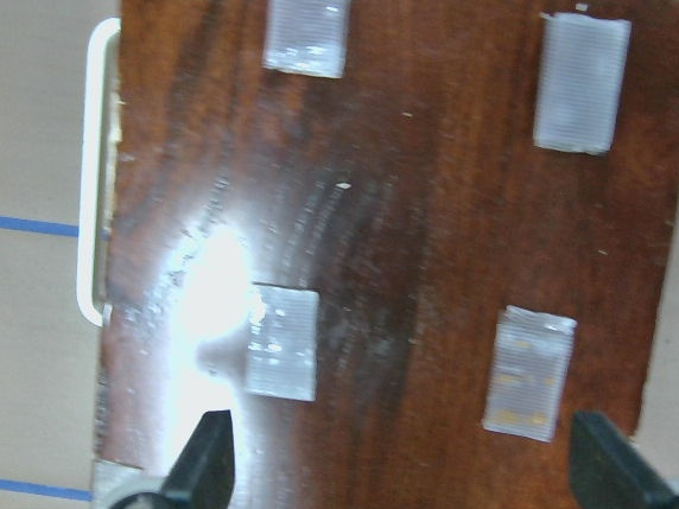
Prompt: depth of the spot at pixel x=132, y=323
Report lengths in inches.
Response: 10.2 inches

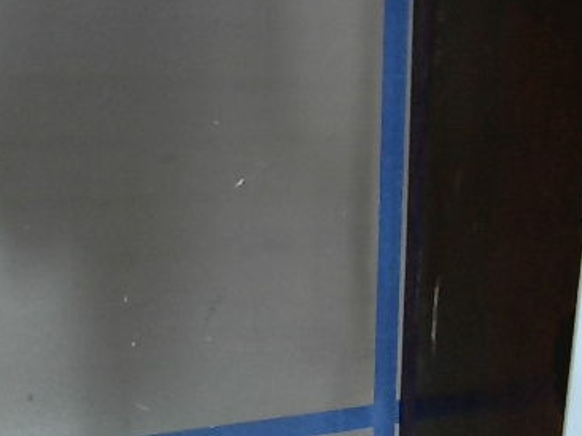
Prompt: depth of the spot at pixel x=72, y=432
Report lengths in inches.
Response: 10.2 inches

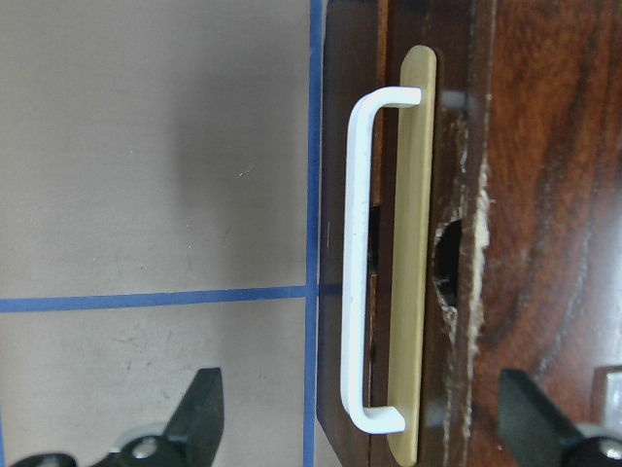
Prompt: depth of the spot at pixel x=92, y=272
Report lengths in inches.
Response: 13.0 inches

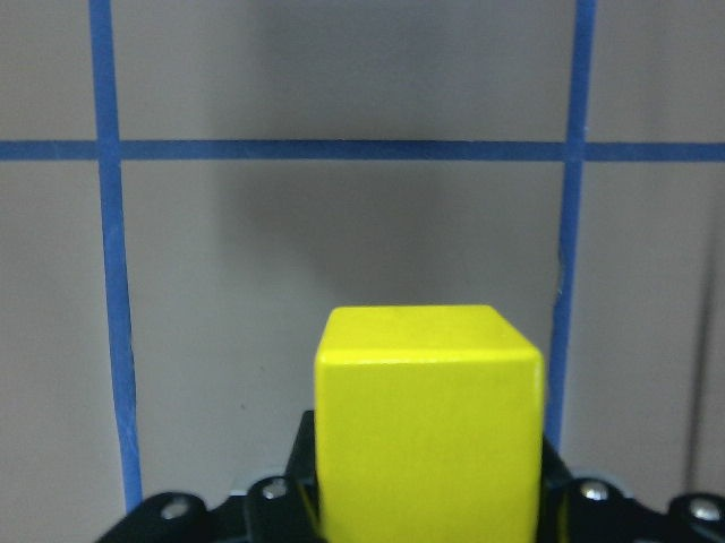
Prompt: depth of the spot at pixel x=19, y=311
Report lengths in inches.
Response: 11.2 inches

